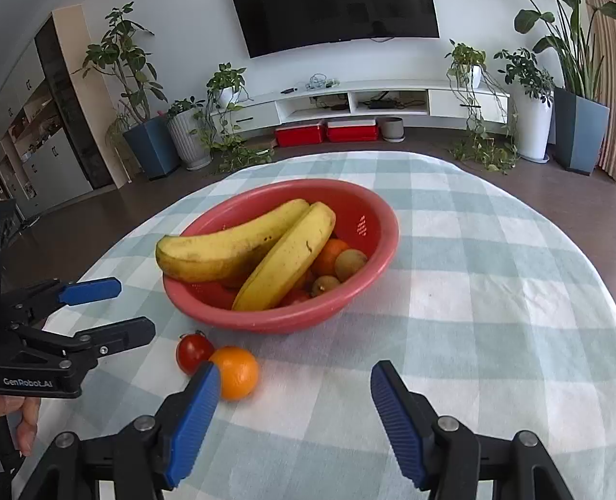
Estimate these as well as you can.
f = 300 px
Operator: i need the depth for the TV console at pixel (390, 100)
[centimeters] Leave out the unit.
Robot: 178.6
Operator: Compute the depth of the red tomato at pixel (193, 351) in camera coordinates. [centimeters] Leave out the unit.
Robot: 19.0
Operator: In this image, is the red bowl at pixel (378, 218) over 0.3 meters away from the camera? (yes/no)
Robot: No
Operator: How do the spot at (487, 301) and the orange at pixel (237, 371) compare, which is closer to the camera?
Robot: orange at pixel (237, 371)
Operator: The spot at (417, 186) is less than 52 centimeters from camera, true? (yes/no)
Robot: Yes
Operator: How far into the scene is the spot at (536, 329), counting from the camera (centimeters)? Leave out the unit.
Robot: 17.2
